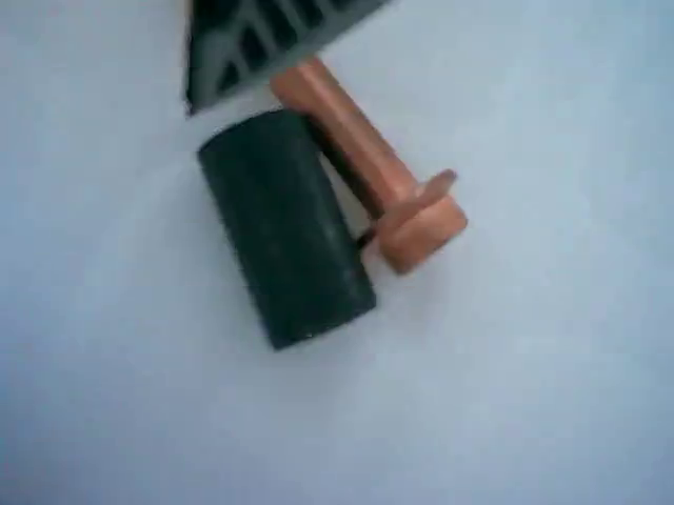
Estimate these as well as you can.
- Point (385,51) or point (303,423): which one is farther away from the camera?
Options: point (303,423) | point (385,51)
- point (303,423)
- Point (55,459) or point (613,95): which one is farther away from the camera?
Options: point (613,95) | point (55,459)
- point (55,459)
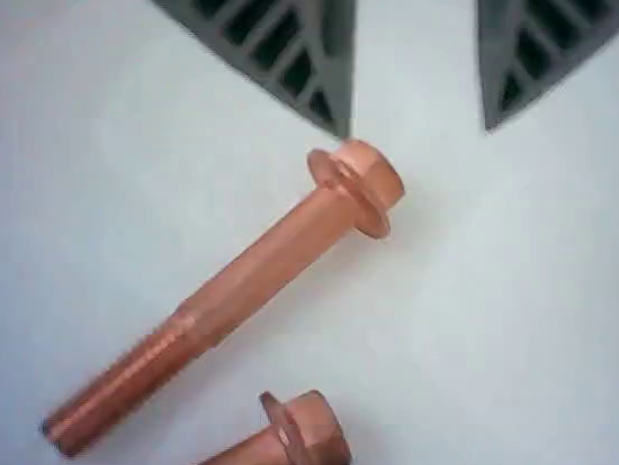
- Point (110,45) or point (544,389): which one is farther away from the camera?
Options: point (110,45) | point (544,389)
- point (544,389)
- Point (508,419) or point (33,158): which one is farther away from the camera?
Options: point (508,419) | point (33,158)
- point (508,419)
